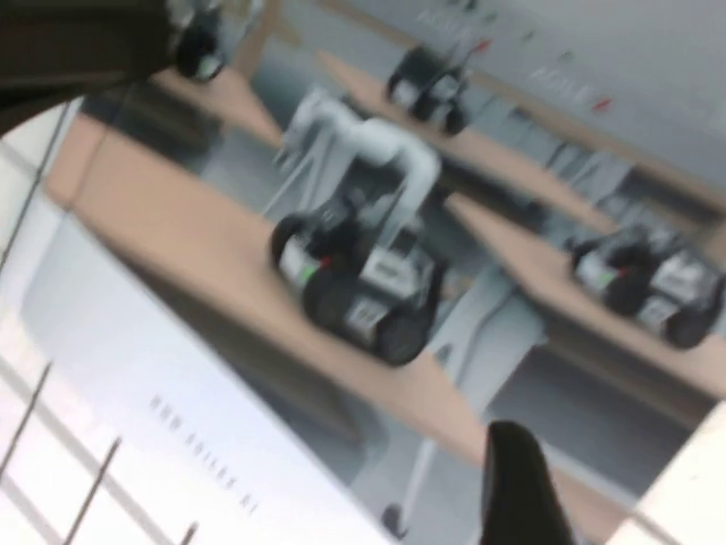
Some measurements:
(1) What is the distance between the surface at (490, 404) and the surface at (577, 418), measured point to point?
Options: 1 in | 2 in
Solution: 1 in
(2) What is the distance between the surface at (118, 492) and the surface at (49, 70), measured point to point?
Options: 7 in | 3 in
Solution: 7 in
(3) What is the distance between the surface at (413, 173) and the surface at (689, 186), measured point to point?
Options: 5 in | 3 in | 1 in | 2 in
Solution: 3 in
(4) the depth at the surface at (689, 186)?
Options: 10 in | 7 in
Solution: 7 in
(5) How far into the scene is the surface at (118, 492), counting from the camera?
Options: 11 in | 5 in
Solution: 11 in
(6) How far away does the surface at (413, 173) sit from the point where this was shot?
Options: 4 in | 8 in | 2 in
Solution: 8 in
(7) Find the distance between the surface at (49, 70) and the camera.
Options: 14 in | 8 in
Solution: 8 in
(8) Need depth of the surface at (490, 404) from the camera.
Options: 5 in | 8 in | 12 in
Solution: 8 in
